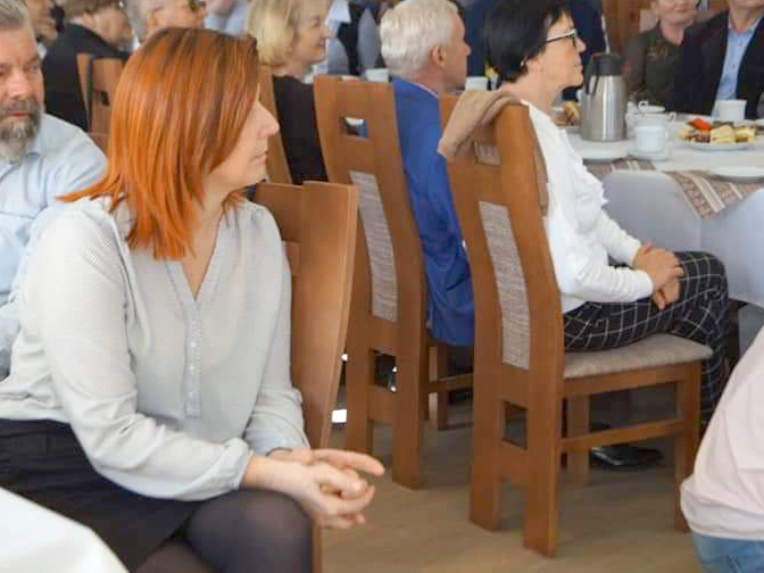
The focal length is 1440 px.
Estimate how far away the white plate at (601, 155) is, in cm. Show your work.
Edges: (581, 154), (627, 154)
Physical size ≈ 11.5 cm
Size in the image = 627 - 581 = 46 px
Depth = focal length × physical size / size in the image = 1440 × 11.5 / 46 = 360.0 cm
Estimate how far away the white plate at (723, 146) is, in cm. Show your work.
Edges: (685, 144), (753, 146)
Physical size ≈ 17.4 cm
Size in the image = √((753 - 685)² + (146 - 144)²) = 68 px
Depth = focal length × physical size / size in the image = 1440 × 17.4 / 68 = 368.5 cm
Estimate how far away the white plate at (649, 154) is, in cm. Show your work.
Edges: (629, 155), (670, 155)
Physical size ≈ 10.0 cm
Size in the image = 670 - 629 = 41 px
Depth = focal length × physical size / size in the image = 1440 × 10.0 / 41 = 351.2 cm
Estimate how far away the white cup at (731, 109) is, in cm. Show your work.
Edges: (713, 111), (745, 111)
Physical size ≈ 9.6 cm
Size in the image = 745 - 713 = 32 px
Depth = focal length × physical size / size in the image = 1440 × 9.6 / 32 = 432.0 cm
